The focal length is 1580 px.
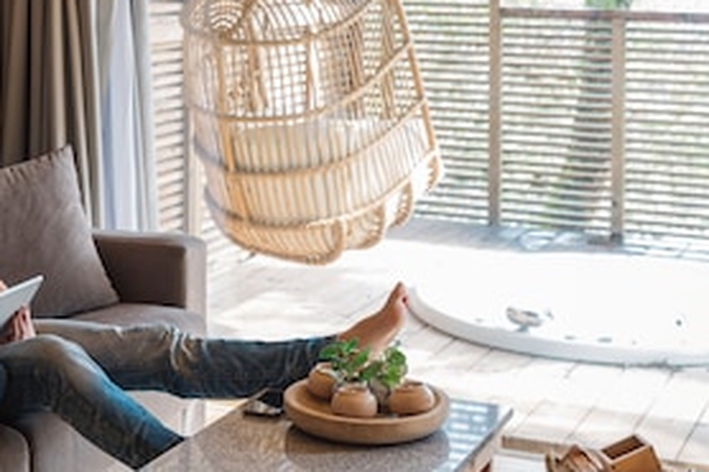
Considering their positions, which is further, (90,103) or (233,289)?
(233,289)

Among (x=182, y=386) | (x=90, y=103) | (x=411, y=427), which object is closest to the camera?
(x=411, y=427)

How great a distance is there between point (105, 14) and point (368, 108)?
0.85 m

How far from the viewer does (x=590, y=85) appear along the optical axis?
673 centimetres

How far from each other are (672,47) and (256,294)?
2.12 m

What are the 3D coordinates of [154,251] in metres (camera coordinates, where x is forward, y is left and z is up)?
(3.73, 0.48, -0.04)

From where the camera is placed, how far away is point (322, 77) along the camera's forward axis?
4.90 meters

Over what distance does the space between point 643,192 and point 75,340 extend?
3.92 metres

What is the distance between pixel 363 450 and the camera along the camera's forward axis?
268 centimetres

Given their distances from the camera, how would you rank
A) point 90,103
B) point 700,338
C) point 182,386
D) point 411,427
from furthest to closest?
point 700,338
point 90,103
point 182,386
point 411,427

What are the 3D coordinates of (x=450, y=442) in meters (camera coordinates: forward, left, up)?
(2.73, -0.16, -0.35)

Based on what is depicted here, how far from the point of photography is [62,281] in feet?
11.6

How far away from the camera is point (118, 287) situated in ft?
12.3

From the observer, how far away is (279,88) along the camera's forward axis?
15.4 feet

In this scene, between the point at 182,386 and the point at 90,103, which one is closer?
the point at 182,386

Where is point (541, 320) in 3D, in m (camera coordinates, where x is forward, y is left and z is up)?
(5.15, -0.60, -0.27)

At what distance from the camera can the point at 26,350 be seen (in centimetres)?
293

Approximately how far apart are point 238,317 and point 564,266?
4.81ft

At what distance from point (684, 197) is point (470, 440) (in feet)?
13.2

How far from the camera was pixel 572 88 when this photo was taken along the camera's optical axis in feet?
22.2

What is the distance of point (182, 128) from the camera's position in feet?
17.3

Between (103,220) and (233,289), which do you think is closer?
(103,220)

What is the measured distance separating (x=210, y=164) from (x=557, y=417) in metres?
1.17
